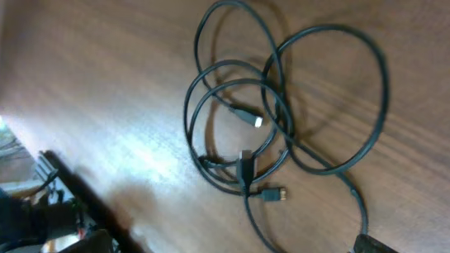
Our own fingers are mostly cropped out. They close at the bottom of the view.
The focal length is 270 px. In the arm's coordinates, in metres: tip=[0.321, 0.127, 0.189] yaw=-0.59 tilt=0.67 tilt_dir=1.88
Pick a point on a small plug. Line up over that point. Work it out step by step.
Small plug: pixel (272, 194)
Spot straight below the gripper: (340, 178)
Error right in the image ≈ -0.071 m
Error up in the image ≈ -0.023 m
Image right, in the arm's axes = (cos(yaw), sin(yaw)) = (cos(-0.59), sin(-0.59)) = (0.831, -0.556)
Image up, in the arm's axes = (-sin(yaw), cos(yaw)) = (0.556, 0.831)
Move = error right × image right + error up × image up = -0.071 × (0.831, -0.556) + (-0.023) × (0.556, 0.831) = (-0.072, 0.020) m
Goal = tip + move = (0.321, 0.127) + (-0.072, 0.020) = (0.249, 0.147) m
Length of the move = √((-0.072)² + 0.020²) = 0.075 m
Lined up already (within 0.02 m)? 0.075 ≥ 0.02, so no
